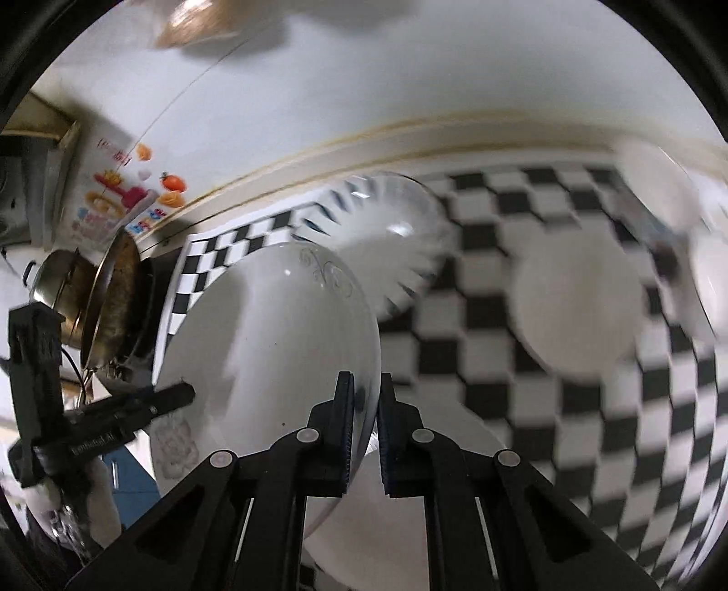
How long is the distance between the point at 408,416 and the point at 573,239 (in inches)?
9.83

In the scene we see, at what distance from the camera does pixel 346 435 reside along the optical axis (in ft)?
0.26

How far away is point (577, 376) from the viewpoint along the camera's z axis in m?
0.18

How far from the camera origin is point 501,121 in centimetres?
23.9

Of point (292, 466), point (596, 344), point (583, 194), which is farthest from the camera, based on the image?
point (583, 194)

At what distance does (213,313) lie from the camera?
0.19 metres

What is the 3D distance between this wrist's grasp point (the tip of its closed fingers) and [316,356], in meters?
0.03

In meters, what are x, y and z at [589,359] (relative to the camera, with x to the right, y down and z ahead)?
(0.195, 0.043, 0.181)

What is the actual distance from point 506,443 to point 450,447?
0.562 feet

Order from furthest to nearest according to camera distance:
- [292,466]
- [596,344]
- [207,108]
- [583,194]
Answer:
[207,108] → [583,194] → [596,344] → [292,466]

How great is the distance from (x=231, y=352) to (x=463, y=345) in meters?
0.19

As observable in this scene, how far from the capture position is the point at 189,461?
0.15 meters

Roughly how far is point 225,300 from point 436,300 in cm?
18.2

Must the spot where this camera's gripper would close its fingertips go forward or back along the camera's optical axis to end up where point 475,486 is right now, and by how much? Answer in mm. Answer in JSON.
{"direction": "back", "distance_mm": 68}

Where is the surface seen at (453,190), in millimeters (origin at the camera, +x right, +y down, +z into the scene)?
(101, -134, 283)

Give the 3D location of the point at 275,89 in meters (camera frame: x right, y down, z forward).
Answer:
(-0.103, -0.260, 0.244)

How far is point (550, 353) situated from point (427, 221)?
6.97 inches

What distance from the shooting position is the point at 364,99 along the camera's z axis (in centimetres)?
25.9

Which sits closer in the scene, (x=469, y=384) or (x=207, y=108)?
(x=469, y=384)

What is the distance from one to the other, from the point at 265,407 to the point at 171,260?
51.7 centimetres

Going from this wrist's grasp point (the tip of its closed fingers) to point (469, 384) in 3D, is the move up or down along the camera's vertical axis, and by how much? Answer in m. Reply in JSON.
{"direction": "down", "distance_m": 0.027}

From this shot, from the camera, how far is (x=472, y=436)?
0.677ft

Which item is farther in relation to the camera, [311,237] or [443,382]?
[311,237]

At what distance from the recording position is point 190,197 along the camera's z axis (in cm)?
45.3

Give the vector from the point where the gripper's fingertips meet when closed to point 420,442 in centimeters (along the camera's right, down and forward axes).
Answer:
(1.5, 0.1, -5.6)

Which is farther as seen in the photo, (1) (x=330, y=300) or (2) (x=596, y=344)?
(2) (x=596, y=344)

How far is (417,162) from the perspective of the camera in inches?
12.40
